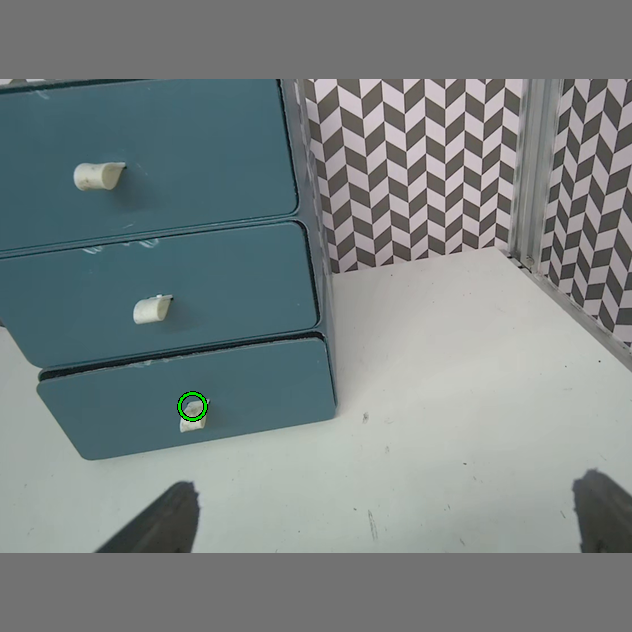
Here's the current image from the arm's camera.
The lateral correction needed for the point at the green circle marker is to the left.
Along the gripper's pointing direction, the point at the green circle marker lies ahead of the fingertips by 5.0 inches.
